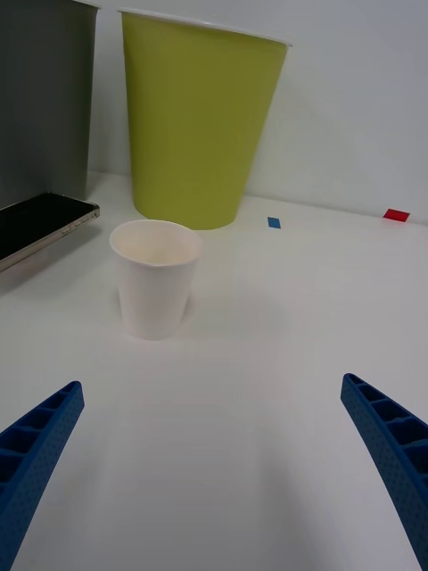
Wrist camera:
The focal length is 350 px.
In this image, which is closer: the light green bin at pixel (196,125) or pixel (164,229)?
pixel (164,229)
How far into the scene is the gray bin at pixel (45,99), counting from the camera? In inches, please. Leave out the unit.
14.4
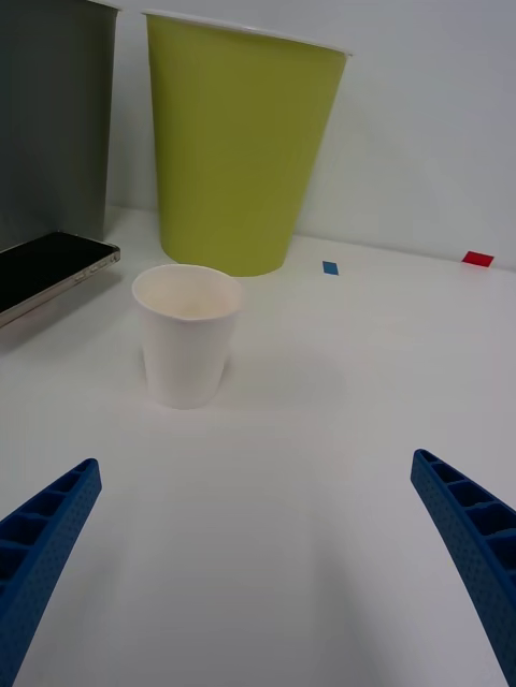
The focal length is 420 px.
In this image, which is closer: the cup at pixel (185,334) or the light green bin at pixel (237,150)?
cup
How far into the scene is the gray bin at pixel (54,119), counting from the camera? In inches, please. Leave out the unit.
14.4
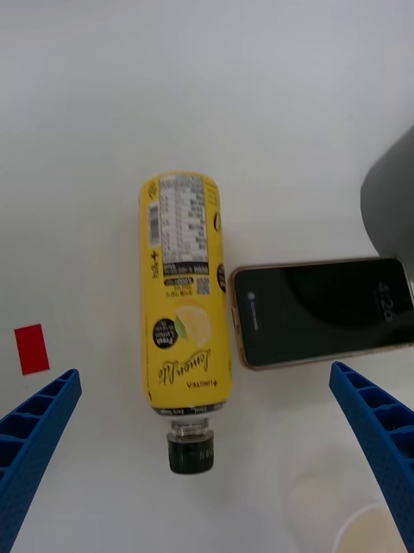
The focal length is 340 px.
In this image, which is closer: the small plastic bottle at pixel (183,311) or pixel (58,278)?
small plastic bottle at pixel (183,311)
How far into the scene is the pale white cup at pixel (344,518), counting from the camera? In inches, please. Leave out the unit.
7.7
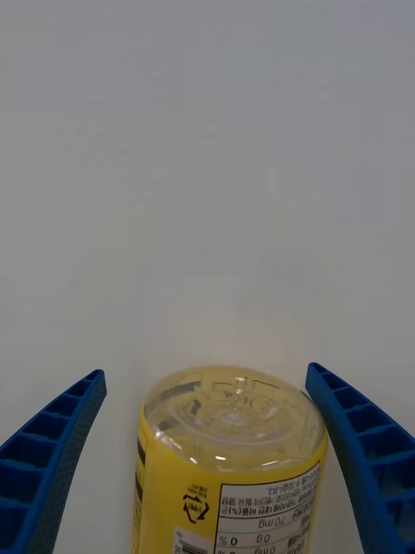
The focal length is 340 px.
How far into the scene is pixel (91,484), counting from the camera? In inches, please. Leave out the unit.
8.0
